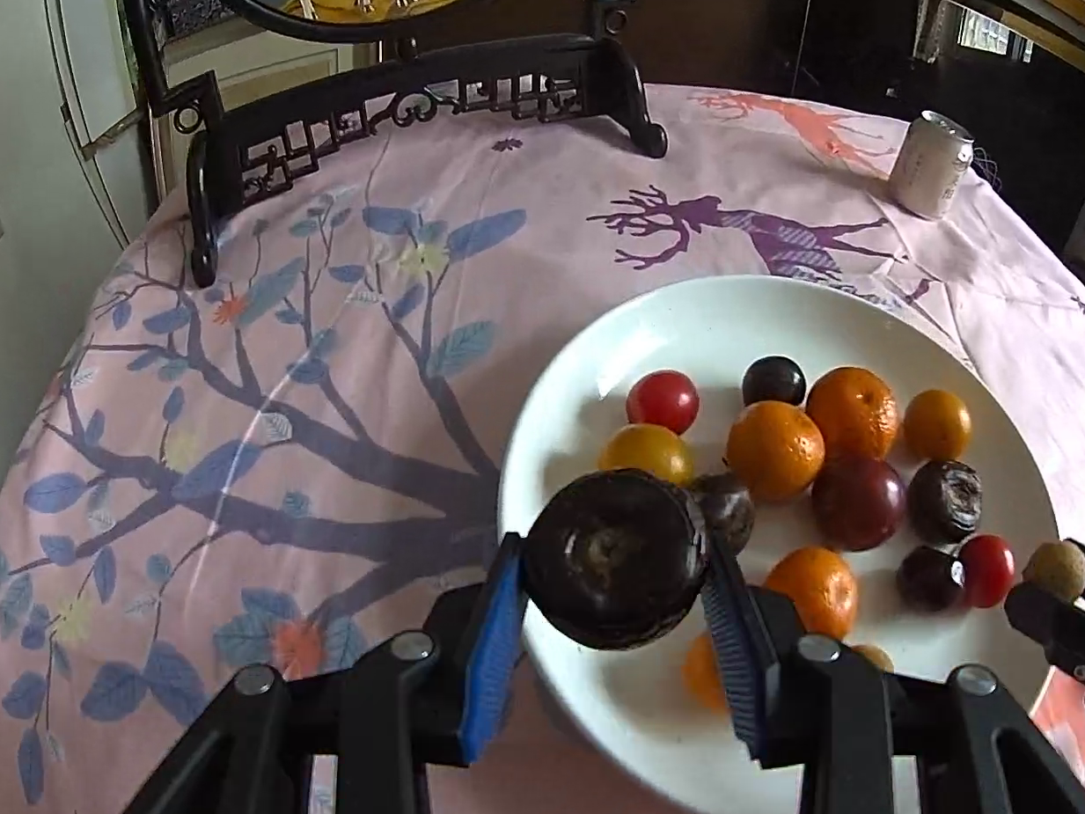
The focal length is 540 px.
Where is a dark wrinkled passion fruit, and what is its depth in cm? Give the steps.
Location: (614, 571)
Opposite edges: (524, 563), (705, 557)
Apparent size = √((705 - 524)² + (563 - 557)²) = 181 px
Actual size ≈ 3.8 cm
Depth = focal length · actual size / apparent size = 540 · 3.8 / 181 = 11.3 cm
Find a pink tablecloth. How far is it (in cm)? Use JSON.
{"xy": [304, 395], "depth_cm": 24.7}
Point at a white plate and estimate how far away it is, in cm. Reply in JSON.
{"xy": [576, 369], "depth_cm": 22.7}
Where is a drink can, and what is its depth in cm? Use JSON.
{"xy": [934, 164], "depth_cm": 37.6}
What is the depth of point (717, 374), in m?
0.258
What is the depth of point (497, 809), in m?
0.145
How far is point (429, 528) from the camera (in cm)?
21.0
